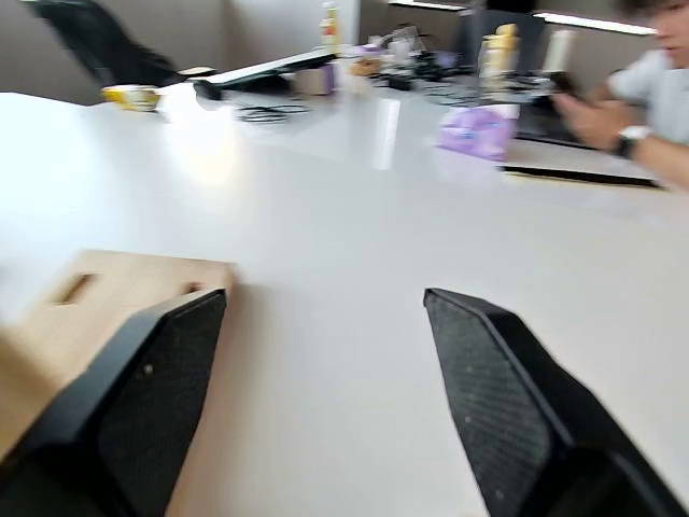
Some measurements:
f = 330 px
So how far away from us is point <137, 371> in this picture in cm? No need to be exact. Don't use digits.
Six centimetres

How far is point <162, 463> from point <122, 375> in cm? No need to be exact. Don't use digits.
Two centimetres

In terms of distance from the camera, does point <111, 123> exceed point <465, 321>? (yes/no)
Yes

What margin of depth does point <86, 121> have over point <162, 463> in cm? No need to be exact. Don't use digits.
Fifty centimetres

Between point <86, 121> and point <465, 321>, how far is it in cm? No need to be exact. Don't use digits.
Seventy-three centimetres

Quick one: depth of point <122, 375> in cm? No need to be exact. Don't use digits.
Six centimetres

